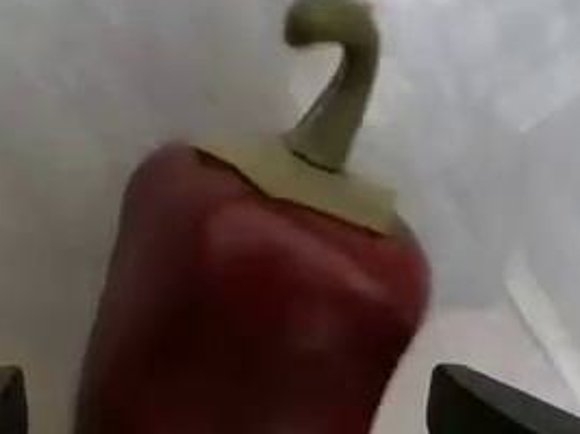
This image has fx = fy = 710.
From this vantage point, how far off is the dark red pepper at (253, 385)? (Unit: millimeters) 80 millimeters
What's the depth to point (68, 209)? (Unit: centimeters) 10.3 centimeters
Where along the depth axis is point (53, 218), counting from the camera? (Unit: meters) 0.103 meters
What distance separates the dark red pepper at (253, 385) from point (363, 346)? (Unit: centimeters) 1.3 centimeters
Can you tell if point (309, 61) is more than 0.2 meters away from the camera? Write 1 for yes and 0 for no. 0
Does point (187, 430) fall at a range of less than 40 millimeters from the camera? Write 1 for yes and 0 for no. 0
